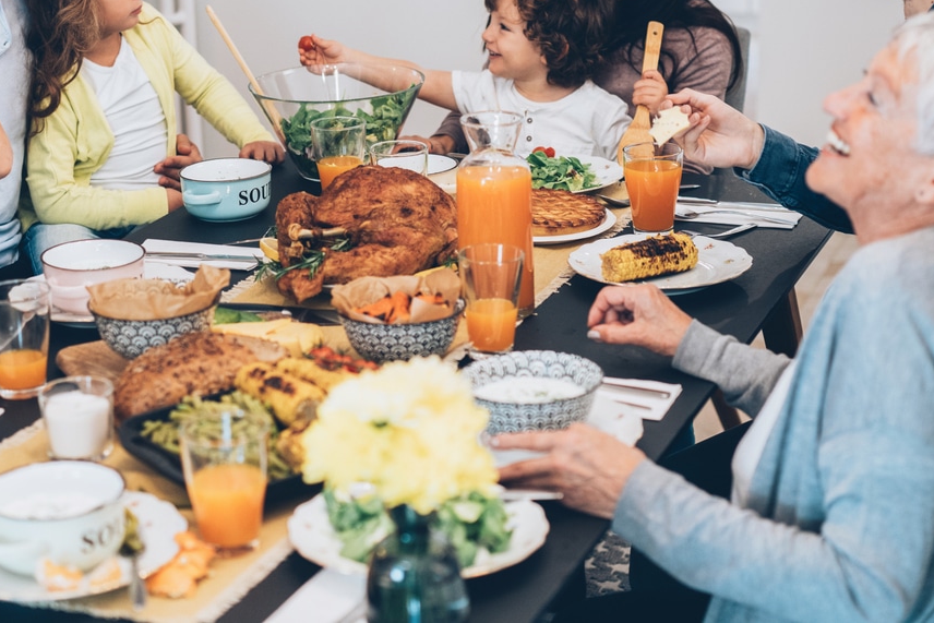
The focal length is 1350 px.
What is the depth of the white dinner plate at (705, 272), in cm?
191.6
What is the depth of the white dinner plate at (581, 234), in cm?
207.4
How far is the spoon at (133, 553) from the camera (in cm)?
112.6
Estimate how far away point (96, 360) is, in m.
1.60
